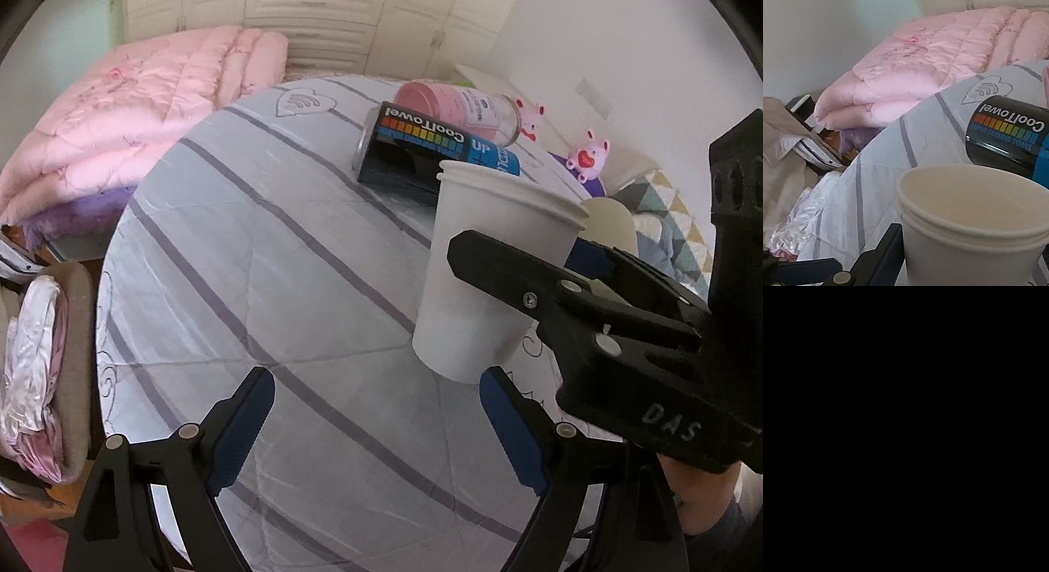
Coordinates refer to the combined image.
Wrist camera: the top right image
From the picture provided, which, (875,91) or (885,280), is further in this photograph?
(875,91)

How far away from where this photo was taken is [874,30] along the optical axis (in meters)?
2.621

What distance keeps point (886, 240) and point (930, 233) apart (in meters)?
0.030

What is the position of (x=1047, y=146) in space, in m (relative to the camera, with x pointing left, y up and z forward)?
(-0.086, -0.001, 0.135)

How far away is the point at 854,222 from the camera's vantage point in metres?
0.238

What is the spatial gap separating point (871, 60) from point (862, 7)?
1.693 meters

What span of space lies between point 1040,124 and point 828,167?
826 millimetres

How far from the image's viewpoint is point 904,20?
286.6 cm

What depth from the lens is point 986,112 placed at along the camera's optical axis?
0.180 meters

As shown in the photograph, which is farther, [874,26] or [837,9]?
[874,26]

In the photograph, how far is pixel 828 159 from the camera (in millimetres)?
867

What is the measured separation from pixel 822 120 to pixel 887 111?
45.8 centimetres

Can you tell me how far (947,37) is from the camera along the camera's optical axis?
1.043m

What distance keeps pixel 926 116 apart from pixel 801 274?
0.235m

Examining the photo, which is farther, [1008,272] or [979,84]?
[979,84]

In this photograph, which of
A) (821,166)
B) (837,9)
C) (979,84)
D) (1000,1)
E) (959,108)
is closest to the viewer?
(959,108)

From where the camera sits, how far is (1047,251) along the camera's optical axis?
3.33 inches

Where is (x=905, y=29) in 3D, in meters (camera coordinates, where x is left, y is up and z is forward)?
(0.040, 0.714, 1.468)

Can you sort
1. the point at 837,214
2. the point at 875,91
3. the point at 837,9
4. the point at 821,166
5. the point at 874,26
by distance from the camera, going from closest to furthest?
the point at 837,214
the point at 821,166
the point at 875,91
the point at 837,9
the point at 874,26

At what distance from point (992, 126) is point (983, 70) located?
67.3 cm

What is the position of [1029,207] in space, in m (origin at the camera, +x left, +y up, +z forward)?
(-0.050, -0.026, 0.090)

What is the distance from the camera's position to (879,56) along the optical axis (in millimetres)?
1196

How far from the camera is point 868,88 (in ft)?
3.143
